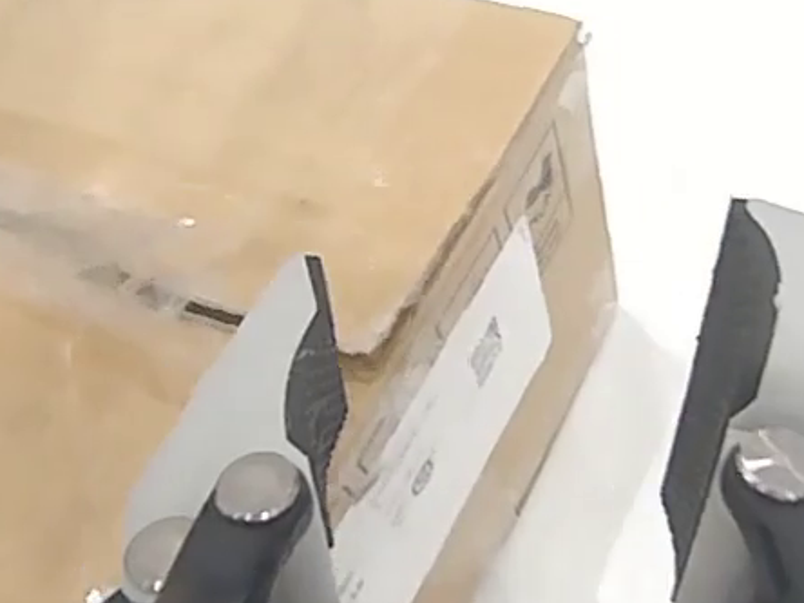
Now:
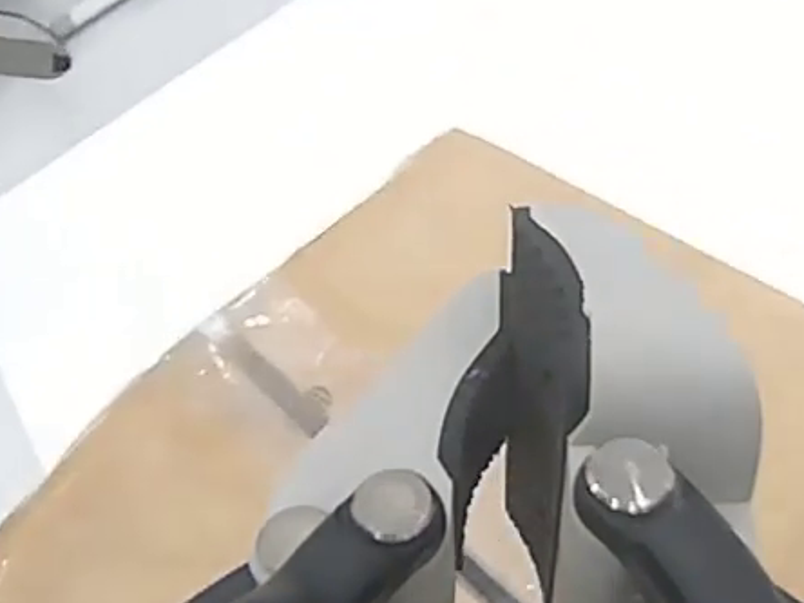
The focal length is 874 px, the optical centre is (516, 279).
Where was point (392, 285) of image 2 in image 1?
out of view
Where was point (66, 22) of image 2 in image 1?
out of view
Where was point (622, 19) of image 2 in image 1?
out of view
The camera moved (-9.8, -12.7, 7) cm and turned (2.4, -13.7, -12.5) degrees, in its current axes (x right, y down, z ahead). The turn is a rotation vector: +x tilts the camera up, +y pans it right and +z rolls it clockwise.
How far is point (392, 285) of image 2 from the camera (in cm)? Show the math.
In image 1: out of view, so can't triangulate
Depth ≈ 29.3 cm
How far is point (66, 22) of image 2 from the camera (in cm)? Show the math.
In image 1: out of view, so can't triangulate
Depth ≈ 202.3 cm
